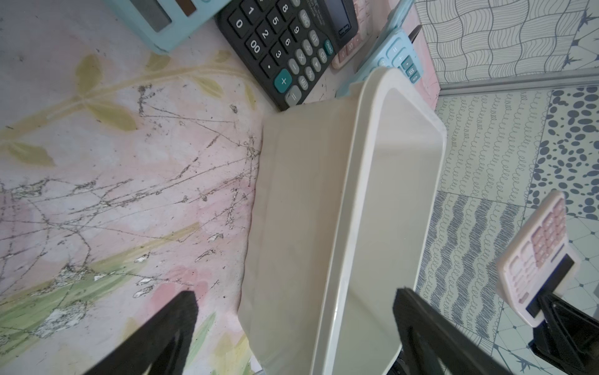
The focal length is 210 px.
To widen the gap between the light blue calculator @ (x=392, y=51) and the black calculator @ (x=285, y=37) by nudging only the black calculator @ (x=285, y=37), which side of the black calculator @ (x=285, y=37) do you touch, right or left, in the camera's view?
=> right
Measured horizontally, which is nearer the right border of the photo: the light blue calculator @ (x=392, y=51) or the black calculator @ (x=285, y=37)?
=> the light blue calculator
